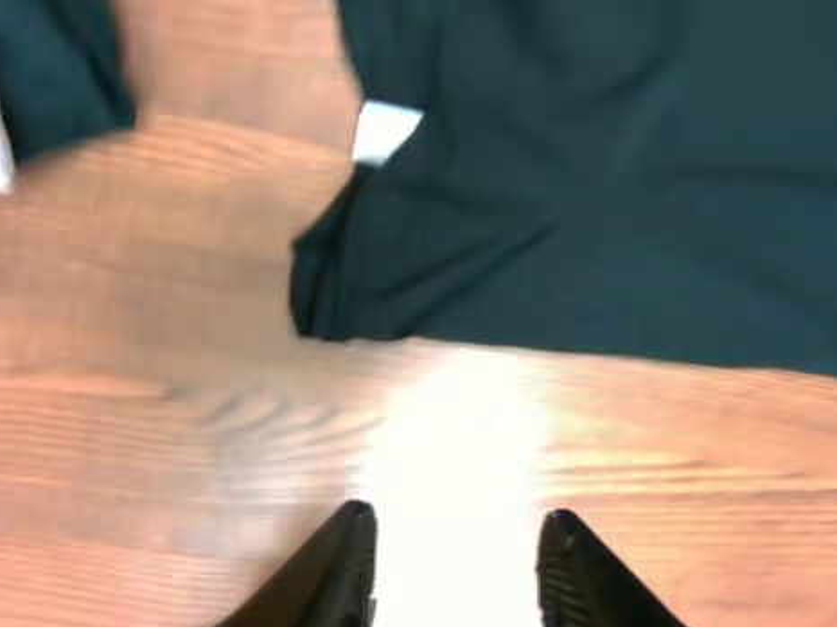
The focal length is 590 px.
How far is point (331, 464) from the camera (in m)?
0.385
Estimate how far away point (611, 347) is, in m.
0.380
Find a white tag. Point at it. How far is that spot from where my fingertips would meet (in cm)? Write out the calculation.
Where the fingertips would meet: at (456, 531), depth: about 9.5 cm
White tag: at (385, 132), depth: about 33.6 cm
Forward = object depth - fingertip depth = 33.6 - 9.5 = 24.1 cm
Right of the fingertips: about -4.4 cm
Down from the fingertips: about -14.5 cm
Straight-line distance = sqrt(forward^2 + right^2 + down^2) = sqrt(24.1^2 + (-4.4)^2 + (-14.5)^2) = 28.5 cm
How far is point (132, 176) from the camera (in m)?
0.331
